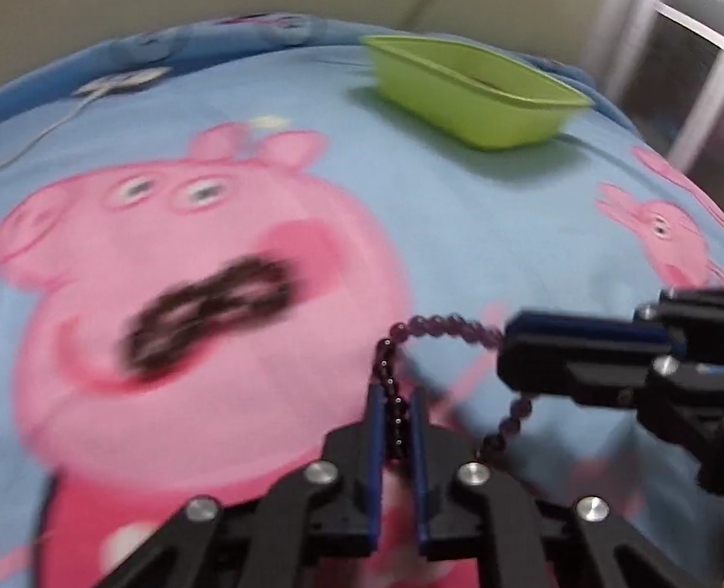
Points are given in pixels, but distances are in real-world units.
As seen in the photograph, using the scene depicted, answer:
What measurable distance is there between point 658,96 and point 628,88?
0.215 ft

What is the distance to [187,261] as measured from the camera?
15.4 centimetres

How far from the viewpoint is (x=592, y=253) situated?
200 mm

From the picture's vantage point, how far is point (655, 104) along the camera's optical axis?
47.4 centimetres

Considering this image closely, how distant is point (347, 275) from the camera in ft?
0.526

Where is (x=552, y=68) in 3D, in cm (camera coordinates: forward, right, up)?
(48.2, 29.4, 36.7)

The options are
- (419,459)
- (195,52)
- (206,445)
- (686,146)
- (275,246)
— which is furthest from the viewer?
(686,146)

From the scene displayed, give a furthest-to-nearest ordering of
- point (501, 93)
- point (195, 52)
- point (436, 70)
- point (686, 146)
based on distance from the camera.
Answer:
point (686, 146)
point (195, 52)
point (436, 70)
point (501, 93)

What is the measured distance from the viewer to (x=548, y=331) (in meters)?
0.096

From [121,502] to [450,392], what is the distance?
0.388 feet

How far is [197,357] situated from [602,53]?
2.510ft

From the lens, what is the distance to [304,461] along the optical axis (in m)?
0.109

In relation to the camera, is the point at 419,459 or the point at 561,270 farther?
the point at 561,270

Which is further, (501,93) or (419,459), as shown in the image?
(501,93)

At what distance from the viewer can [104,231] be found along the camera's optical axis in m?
0.160

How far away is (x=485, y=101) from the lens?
0.725 feet

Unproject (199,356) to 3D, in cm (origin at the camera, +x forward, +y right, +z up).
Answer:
(12.6, -5.8, -2.1)

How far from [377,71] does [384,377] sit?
0.894 feet

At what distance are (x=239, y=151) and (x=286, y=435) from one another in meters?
0.173

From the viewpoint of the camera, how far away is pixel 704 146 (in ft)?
1.263

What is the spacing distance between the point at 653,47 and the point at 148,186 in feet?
2.533

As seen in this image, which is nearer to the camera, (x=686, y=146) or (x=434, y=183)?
(x=434, y=183)

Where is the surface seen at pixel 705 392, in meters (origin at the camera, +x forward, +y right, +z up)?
(0.064, 0.084, -0.023)
